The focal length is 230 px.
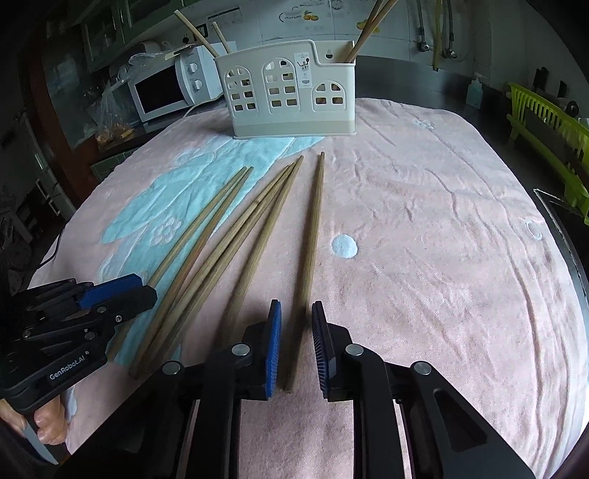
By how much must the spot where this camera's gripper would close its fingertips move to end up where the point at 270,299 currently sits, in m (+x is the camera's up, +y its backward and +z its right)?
(0.005, -0.016, -0.016)

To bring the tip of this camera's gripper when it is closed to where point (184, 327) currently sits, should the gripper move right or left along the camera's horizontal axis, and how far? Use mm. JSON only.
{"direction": "left", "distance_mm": 76}

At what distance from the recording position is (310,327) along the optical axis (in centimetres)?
13.0

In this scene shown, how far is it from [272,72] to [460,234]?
29.0 cm

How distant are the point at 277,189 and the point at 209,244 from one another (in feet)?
0.276

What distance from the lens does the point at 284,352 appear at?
0.122 meters

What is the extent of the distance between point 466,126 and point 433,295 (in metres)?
0.449

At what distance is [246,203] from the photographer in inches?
8.35

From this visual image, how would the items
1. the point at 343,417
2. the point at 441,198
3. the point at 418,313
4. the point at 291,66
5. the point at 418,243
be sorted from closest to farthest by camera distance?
the point at 343,417
the point at 418,313
the point at 418,243
the point at 441,198
the point at 291,66

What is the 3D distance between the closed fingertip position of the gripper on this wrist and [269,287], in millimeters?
30

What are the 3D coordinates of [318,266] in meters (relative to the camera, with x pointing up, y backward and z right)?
(-0.011, -0.156, 0.017)

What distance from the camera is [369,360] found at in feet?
0.229

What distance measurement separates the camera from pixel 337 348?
8.2 cm

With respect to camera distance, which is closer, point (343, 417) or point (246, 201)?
point (343, 417)

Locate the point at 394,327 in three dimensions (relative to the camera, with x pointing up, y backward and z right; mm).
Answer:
(-46, -121, 61)

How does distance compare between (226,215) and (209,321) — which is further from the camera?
(226,215)

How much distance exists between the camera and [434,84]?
66.5cm

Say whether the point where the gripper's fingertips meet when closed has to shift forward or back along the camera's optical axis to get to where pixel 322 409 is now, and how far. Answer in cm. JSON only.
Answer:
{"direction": "back", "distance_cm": 3.1}

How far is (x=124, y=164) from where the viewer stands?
38.4cm

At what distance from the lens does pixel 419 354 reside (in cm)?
10.7

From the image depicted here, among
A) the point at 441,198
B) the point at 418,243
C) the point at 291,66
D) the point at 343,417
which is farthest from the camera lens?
the point at 291,66

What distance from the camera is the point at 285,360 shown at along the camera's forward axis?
0.119 metres

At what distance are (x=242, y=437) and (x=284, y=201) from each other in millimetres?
188

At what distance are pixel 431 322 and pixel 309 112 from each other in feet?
0.950

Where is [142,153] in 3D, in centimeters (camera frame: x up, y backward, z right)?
(22.1, -39.7, -34.3)

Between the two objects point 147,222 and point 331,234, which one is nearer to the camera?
point 331,234

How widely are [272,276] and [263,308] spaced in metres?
0.025
